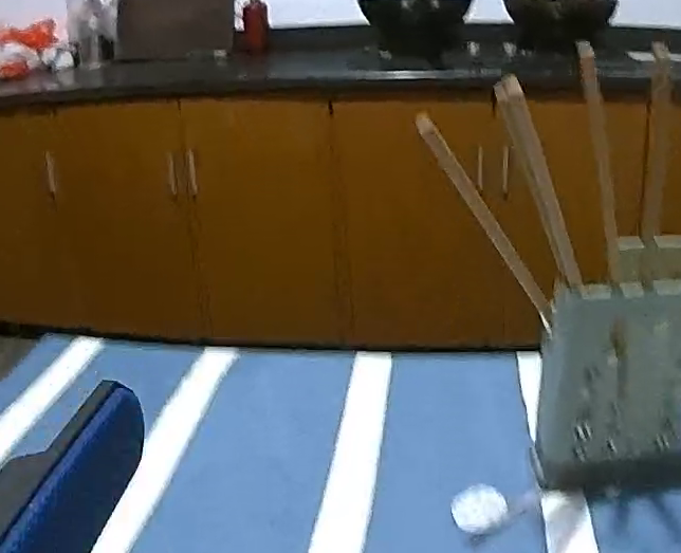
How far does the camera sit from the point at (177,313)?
Around 1.78 metres.
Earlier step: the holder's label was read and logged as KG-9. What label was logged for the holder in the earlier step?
The holder's label was logged as KG-9.
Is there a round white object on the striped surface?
Yes, near the holder.
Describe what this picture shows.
A pale grey-green holder with thin wooden sticks stands on a blue and white striped surface, with brown cabinets and a dark countertop behind it.
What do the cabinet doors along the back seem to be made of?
Brown wood
